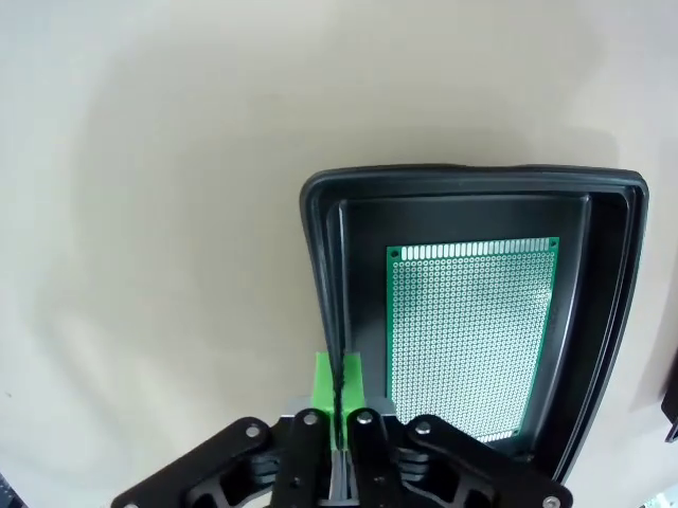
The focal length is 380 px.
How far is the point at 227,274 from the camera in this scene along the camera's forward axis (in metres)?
0.152

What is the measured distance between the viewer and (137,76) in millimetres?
123

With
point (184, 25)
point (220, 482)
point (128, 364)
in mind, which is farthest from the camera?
point (128, 364)

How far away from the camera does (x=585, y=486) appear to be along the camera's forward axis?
22.8cm

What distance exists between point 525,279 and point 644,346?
0.120 m

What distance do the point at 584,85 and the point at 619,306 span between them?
99 millimetres

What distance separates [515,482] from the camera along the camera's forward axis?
8.0 cm

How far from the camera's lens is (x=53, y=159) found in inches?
5.12

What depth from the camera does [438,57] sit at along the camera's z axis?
12.6 cm

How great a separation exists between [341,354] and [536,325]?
3.81 inches

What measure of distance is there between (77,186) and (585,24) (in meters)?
0.233

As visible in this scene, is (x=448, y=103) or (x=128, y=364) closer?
(x=448, y=103)

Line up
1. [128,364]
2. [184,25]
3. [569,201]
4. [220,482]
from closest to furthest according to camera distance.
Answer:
[220,482]
[184,25]
[569,201]
[128,364]

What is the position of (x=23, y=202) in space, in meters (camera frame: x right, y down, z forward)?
(-0.150, -0.027, 0.135)

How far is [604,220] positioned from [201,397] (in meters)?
0.207

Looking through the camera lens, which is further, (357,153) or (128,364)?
(128,364)

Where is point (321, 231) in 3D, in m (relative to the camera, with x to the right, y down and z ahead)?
(-0.006, -0.009, 0.120)

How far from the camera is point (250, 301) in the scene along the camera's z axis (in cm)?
15.6

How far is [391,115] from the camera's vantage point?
0.439 feet

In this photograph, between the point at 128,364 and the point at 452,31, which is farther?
the point at 128,364

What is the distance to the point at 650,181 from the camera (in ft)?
0.476

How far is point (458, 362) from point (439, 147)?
9.9cm

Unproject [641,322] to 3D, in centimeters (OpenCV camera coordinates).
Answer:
(17.9, 3.8, 17.4)
